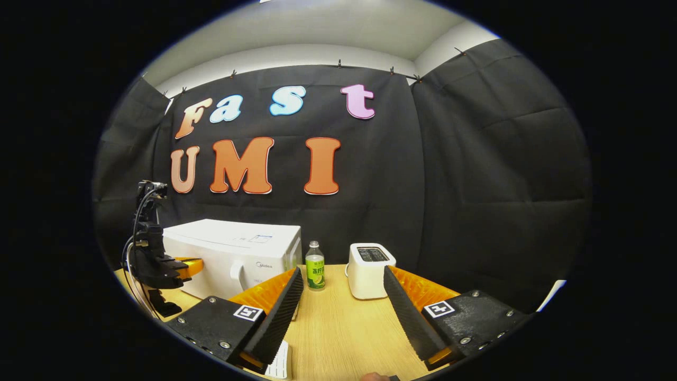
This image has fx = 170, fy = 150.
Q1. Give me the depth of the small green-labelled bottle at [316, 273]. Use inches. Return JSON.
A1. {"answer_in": 19.5}

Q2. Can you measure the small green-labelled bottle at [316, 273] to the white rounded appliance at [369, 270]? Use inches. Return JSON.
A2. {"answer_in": 7.2}

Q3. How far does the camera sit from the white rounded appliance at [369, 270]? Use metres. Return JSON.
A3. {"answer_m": 0.429}

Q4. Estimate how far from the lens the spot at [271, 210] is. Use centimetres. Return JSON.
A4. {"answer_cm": 78.5}

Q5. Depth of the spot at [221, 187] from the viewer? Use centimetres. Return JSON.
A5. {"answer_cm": 73.6}

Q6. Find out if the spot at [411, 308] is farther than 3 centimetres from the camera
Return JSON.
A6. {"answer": true}

